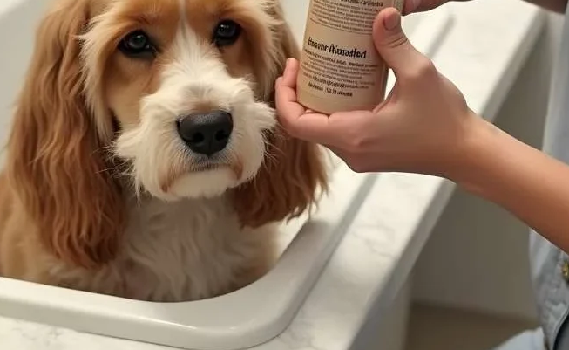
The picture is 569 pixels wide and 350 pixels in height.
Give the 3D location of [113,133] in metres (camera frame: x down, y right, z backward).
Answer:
(-0.05, -0.20, -1.17)

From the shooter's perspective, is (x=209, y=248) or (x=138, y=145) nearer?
(x=138, y=145)

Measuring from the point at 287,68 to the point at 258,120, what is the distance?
0.08 metres

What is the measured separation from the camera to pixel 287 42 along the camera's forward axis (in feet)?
4.04

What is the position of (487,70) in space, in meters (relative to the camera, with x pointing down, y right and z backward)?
(-0.16, 0.31, -1.56)

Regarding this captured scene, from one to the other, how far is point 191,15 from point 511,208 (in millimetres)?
404

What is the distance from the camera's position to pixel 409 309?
2.25 metres

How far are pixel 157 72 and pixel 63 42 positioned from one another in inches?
5.3

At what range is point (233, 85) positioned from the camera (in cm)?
105

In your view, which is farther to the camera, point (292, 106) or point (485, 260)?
point (485, 260)

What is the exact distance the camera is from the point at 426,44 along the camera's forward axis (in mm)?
1601

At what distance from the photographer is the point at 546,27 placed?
1878 mm

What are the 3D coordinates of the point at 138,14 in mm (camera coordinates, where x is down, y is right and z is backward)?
(-170, -154, -1071)

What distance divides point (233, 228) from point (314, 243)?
0.56 ft

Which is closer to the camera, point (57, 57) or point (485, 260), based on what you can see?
point (57, 57)

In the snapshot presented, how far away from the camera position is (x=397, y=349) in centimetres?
213

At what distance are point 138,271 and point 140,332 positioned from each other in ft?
0.84

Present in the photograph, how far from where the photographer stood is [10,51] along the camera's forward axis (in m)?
1.81

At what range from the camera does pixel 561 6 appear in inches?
51.9

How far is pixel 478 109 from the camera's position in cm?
143

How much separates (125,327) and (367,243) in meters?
0.31

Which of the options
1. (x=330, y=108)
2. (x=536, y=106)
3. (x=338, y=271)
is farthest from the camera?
(x=536, y=106)

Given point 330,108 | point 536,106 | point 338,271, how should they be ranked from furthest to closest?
point 536,106
point 338,271
point 330,108
